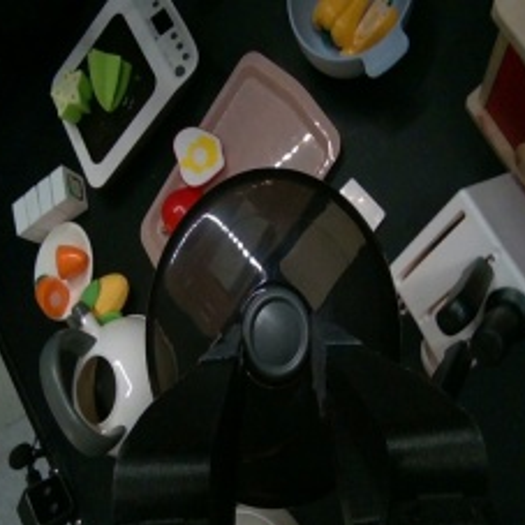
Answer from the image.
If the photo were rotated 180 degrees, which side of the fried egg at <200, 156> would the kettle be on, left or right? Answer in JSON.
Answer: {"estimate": "right"}
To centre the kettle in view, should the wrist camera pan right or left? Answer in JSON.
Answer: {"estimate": "left"}
